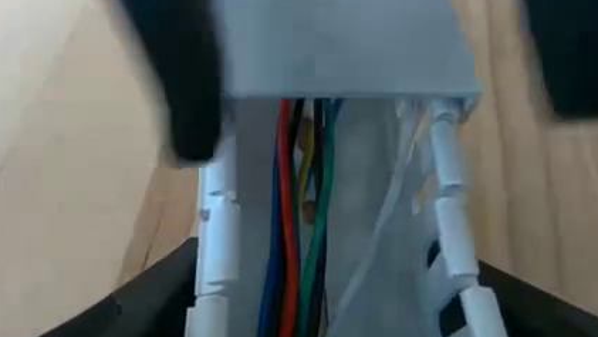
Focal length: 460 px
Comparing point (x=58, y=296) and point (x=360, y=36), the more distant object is point (x=58, y=296).
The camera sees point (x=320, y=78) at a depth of 9.7 centimeters.
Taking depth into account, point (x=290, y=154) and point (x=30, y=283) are 9.0 centimeters apart.
